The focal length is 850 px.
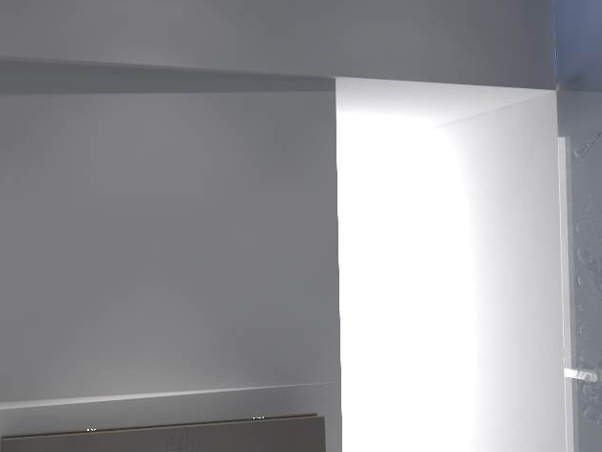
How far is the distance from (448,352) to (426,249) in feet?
1.79

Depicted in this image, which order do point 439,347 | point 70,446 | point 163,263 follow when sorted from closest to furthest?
point 70,446 → point 163,263 → point 439,347

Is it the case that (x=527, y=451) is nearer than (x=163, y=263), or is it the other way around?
(x=163, y=263)

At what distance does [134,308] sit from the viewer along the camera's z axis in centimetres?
281

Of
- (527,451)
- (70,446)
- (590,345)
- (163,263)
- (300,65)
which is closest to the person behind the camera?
(70,446)

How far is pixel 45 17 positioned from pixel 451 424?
2.72m

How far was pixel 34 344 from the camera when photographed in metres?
2.69

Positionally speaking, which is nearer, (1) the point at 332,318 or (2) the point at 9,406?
(2) the point at 9,406

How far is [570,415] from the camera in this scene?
3.38 m

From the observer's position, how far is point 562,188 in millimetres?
3428

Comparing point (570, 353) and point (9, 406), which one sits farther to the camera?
point (570, 353)

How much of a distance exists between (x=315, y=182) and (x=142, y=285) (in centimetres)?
73

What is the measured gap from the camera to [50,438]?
248 centimetres

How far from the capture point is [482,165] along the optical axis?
13.0 ft

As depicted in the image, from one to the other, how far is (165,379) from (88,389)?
0.26 meters

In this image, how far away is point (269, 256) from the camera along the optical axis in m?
3.00

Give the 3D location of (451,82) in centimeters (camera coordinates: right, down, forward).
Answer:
(57, -55, 329)

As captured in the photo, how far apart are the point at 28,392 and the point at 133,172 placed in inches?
31.6

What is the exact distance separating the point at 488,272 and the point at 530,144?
0.62m

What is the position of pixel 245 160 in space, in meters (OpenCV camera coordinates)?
(-0.19, -0.23, 2.99)

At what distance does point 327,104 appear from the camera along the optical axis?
3113 mm

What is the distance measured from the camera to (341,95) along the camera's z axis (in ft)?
11.3

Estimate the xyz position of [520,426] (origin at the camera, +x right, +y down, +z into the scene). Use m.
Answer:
(0.93, 0.85, 3.70)
